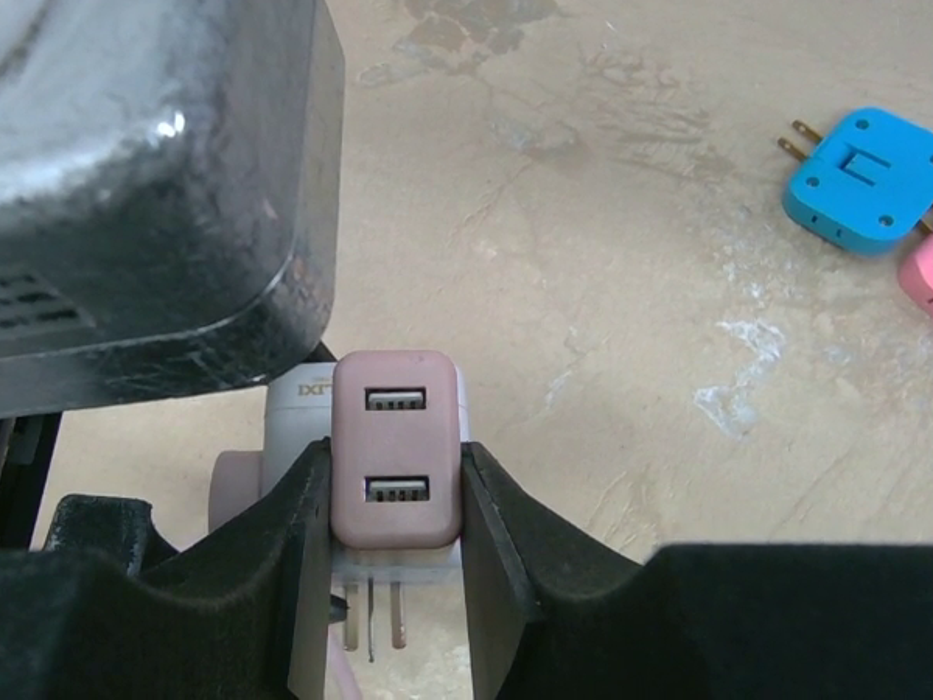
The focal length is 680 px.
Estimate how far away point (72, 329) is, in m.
0.050
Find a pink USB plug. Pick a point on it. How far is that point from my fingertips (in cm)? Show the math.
Where the fingertips would meet: at (400, 456), depth ≈ 14.8 cm
Pink USB plug: at (394, 385), depth ≈ 13.8 cm
Forward = object depth − fingertip depth = 13.8 − 14.8 = -1.0 cm
Right of the fingertips ≈ -0.1 cm
Down from the fingertips ≈ -1.6 cm
Total distance = √(forward² + right² + down²) = √((-1.0)² + (-0.1)² + (-1.6)²) = 1.9 cm
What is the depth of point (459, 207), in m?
0.344
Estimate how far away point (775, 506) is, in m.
0.309
